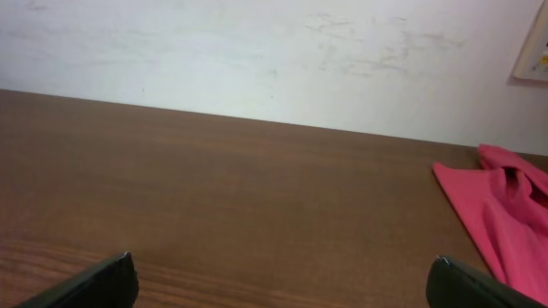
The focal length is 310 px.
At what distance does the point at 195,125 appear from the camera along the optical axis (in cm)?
59.5

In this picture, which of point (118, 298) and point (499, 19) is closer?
point (118, 298)

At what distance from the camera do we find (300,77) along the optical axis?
587 millimetres

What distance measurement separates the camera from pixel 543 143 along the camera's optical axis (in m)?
0.574

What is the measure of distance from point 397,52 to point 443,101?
0.425 ft

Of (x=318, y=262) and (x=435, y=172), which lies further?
(x=435, y=172)

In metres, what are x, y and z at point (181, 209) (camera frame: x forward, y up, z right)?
(0.383, -0.067, -0.112)

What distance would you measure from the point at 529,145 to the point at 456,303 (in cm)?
66.9

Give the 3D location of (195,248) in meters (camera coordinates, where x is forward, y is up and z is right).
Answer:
(0.328, -0.099, -0.082)

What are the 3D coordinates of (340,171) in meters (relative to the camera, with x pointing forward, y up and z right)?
(0.481, -0.028, 0.103)

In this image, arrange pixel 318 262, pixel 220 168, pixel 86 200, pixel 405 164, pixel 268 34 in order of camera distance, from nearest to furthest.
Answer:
pixel 318 262, pixel 86 200, pixel 220 168, pixel 405 164, pixel 268 34

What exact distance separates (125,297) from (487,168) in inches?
23.05

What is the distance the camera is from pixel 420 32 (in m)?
0.520

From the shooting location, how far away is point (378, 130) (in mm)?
612

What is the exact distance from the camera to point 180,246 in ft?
1.081

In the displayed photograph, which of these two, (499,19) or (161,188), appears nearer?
(161,188)

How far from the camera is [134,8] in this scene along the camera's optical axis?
56.8 centimetres

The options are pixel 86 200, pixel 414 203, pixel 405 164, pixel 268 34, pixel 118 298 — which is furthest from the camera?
pixel 268 34

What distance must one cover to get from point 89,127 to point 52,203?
8.60 inches

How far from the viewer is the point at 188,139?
1.788 feet

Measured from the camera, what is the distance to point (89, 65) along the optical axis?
631 mm

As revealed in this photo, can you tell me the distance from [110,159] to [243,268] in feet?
0.938

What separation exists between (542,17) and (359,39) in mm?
278
